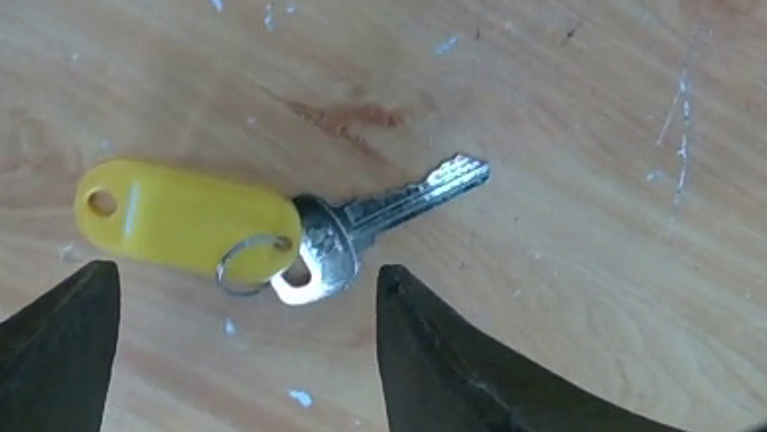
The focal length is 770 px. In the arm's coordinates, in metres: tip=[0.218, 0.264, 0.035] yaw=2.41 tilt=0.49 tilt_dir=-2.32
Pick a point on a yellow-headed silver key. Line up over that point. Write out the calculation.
Yellow-headed silver key: at (190, 216)
Spot straight below the gripper: (247, 245)
Gap right in the picture ~ -0.012 m
Gap up in the picture ~ 0.007 m
Picture right, in the arm's axes = (cos(yaw), sin(yaw)) = (cos(2.41), sin(2.41)) = (-0.744, 0.668)
Picture up, in the arm's axes = (-sin(yaw), cos(yaw)) = (-0.668, -0.744)
Move = gap right * picture right + gap up * picture up = -0.012 * (-0.744, 0.668) + 0.007 * (-0.668, -0.744) = (0.004, -0.013) m
Target = tip + move = (0.218, 0.264) + (0.004, -0.013) = (0.222, 0.251) m
Length of the move = sqrt(0.004**2 + (-0.013)**2) = 0.014 m
Lined up already (within 0.02 m)? 0.014 < 0.02, so yes
